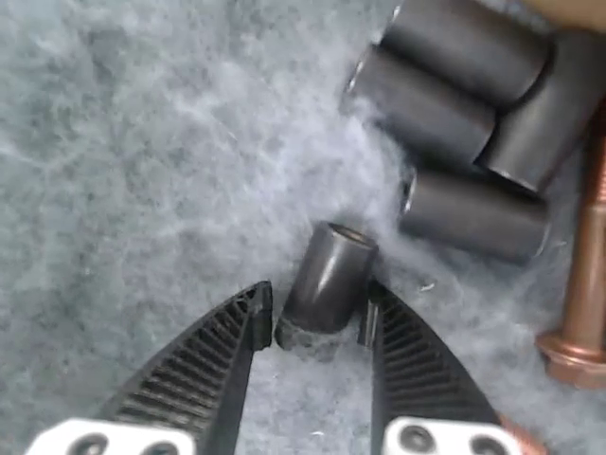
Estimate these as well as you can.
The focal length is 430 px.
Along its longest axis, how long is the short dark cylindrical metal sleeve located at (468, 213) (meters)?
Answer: 0.036 meters.
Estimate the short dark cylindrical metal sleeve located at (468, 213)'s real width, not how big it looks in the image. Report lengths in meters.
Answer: Around 0.018 meters across.
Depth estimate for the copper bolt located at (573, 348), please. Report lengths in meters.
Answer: Depth: 0.115 meters.
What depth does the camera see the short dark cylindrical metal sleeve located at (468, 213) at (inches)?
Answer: I'd say 4.2 inches.
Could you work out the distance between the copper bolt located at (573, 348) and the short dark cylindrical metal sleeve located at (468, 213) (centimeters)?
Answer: Straight line: 4.9 centimeters.
